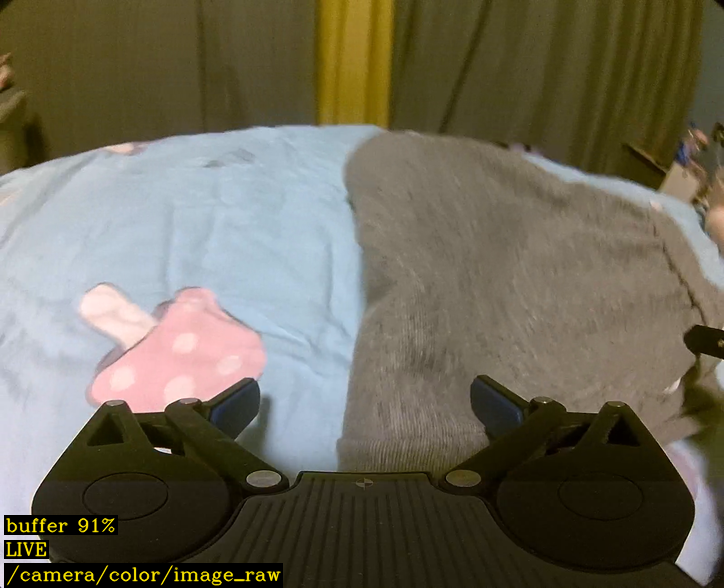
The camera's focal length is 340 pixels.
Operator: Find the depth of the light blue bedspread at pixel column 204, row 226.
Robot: 10.3 inches
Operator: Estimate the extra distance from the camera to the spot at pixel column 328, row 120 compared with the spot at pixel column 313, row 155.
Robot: 22.1 inches
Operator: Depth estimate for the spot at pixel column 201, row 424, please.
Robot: 3.1 inches
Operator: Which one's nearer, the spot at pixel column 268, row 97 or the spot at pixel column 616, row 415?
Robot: the spot at pixel column 616, row 415
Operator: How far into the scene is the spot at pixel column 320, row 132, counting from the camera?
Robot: 18.2 inches
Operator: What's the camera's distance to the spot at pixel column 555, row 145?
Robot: 42.2 inches
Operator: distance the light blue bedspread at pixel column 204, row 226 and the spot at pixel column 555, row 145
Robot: 51.3 inches
